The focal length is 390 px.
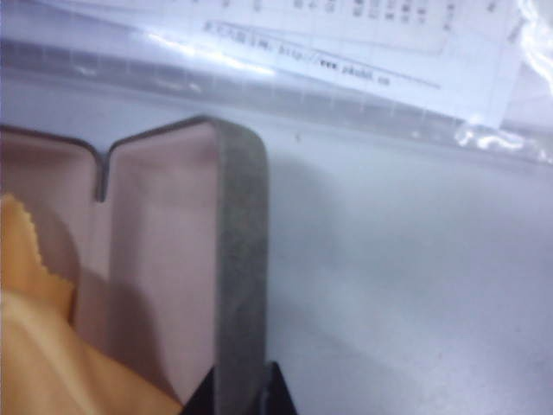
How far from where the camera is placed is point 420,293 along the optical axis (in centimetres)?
13.8

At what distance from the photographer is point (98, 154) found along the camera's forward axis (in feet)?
0.472

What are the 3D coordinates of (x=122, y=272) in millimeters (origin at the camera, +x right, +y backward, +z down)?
(-57, -140, 23)

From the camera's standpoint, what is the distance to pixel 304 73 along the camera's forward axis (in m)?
0.135

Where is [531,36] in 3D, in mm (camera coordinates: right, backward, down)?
(83, -131, -57)

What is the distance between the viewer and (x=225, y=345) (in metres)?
0.080

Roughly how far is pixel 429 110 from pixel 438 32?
25 mm

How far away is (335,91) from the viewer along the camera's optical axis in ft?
0.445

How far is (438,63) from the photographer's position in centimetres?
13.2

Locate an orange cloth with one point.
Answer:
(34, 346)

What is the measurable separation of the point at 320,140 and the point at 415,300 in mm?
66

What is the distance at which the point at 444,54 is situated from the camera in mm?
132

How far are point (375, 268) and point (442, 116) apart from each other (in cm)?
5.7

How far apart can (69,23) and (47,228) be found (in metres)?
0.073

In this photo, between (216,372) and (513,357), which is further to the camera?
(513,357)

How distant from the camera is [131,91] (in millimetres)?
141

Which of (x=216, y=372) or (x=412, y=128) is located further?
(x=412, y=128)
